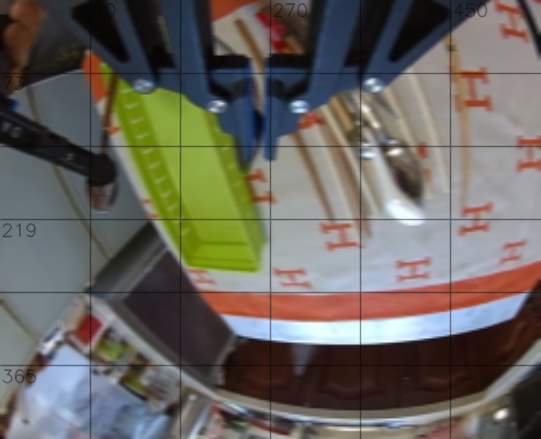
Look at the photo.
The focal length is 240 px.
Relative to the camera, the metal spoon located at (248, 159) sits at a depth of 4.6in.
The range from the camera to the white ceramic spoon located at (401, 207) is 8.1in.
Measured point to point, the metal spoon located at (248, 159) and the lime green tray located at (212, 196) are 7.5in apart.
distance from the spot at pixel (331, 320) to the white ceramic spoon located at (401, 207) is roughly 10.2in
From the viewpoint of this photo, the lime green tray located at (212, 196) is 11.7in away.
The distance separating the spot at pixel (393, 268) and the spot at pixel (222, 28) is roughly 13.7in.
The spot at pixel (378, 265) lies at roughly 11.3in from the camera.
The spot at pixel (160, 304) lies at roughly 26.8in from the camera.
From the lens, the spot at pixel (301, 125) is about 8.5in away.
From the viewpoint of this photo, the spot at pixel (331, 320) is 15.1in away.
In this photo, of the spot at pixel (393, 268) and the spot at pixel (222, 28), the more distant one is the spot at pixel (393, 268).
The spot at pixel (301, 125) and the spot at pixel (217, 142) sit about 3.2in from each other.
